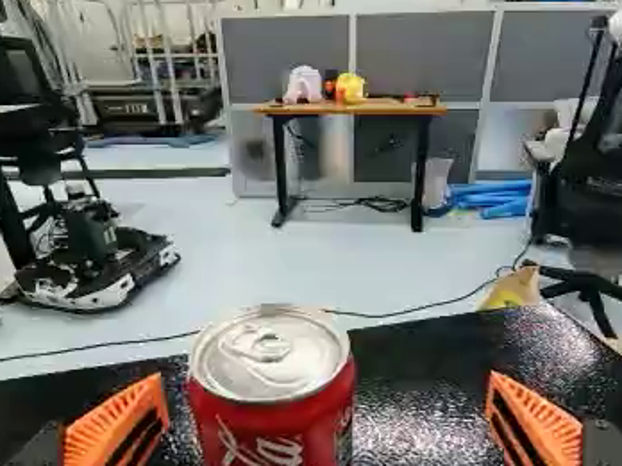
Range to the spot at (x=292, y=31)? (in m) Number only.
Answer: 2.738
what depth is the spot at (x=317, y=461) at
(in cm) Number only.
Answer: 13.4
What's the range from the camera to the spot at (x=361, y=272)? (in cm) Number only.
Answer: 213.3
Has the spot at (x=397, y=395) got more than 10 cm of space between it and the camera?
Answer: Yes
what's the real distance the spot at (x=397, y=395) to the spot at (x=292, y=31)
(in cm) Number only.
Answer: 279.2
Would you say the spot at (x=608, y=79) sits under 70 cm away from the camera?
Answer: No
